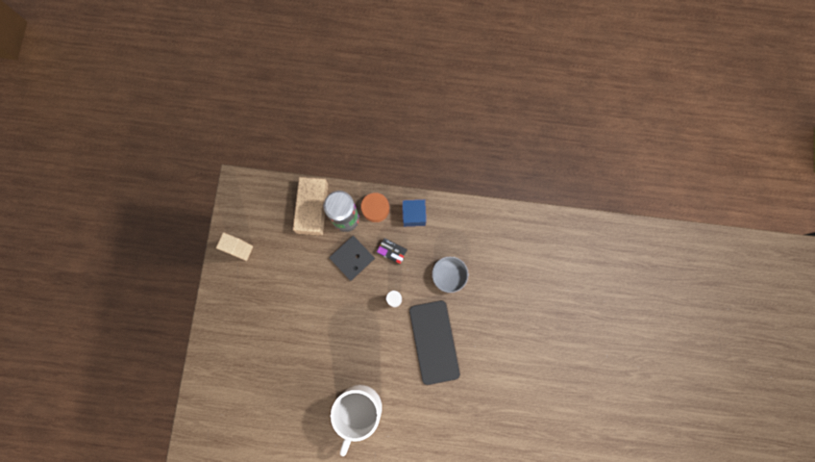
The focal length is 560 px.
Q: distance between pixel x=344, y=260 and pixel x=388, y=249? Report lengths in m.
0.089
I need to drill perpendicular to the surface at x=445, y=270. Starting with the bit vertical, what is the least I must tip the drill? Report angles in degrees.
0
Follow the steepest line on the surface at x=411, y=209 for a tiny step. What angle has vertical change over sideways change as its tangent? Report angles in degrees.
0
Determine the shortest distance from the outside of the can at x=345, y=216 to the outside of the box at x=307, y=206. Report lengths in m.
0.017
